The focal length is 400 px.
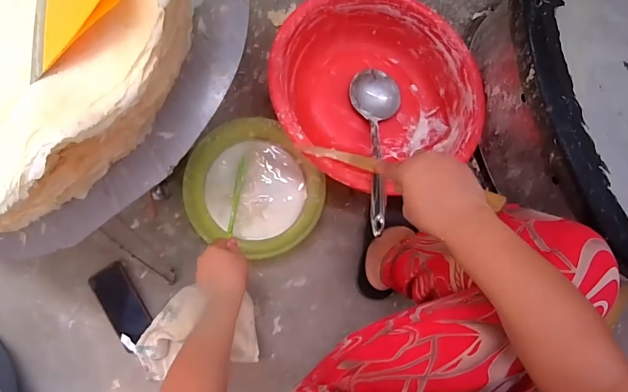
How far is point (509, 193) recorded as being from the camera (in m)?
0.676

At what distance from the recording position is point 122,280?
0.658m

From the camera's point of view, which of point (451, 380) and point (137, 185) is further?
point (137, 185)

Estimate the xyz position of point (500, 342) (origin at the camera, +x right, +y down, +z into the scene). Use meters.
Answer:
(0.185, 0.131, 0.336)

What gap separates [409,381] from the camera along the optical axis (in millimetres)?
357

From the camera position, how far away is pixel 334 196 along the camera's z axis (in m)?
0.725

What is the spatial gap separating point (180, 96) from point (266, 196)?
0.992 ft

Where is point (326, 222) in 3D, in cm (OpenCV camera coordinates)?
(2.2, 4.8, 72.6)

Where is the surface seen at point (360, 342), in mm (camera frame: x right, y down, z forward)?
(57, 161, 427)

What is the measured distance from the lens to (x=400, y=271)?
58.2 centimetres

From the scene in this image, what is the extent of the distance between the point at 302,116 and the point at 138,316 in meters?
0.464

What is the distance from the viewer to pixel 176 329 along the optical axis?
0.625m

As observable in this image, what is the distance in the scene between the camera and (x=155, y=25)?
27.2 cm

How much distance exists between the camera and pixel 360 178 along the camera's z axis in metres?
0.602

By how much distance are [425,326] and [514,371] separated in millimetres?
107

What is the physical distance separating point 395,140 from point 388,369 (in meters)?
0.467

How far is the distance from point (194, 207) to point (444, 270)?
1.300 feet

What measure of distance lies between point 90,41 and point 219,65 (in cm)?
15.7

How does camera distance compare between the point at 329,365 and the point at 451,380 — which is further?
the point at 329,365

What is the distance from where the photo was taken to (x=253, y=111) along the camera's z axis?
0.730 meters
